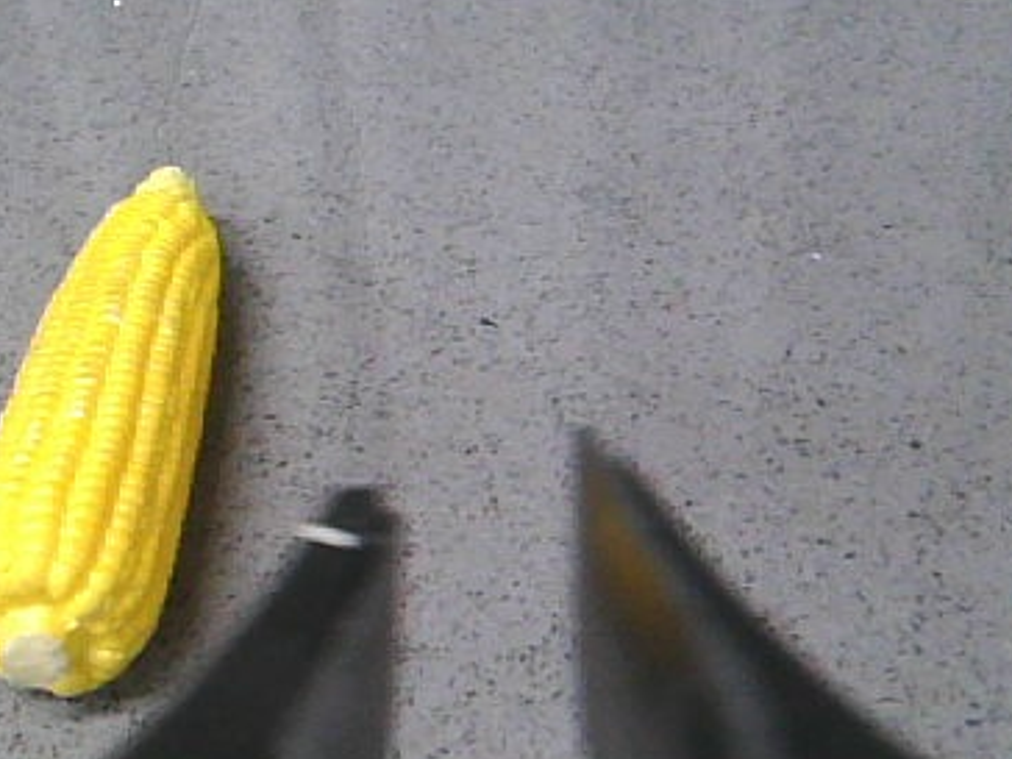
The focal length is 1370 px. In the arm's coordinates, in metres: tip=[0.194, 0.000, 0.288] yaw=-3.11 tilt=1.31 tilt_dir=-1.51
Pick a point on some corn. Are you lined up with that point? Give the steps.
Corn: pixel (59, 571)
Where the gripper would land, going straight down: below the picture
Offset right in the picture ≈ -0.105 m
Offset up in the picture ≈ 0.117 m
Picture right, in the arm's axes = (cos(yaw), sin(yaw)) = (cos(-3.11), sin(-3.11)) = (-1.000, -0.032)
Picture up, in the arm's axes = (-sin(yaw), cos(yaw)) = (0.032, -1.000)
Move = offset right × picture right + offset up × picture up = -0.105 × (-1.000, -0.032) + 0.117 × (0.032, -1.000) = (0.109, -0.114) m
Target = tip + move = (0.194, 0.000) + (0.109, -0.114) = (0.303, -0.114) m
Distance to move = √(0.109² + (-0.114)²) = 0.158 m
Lined up (within 0.02 m)? 0.158 ≥ 0.02, so no
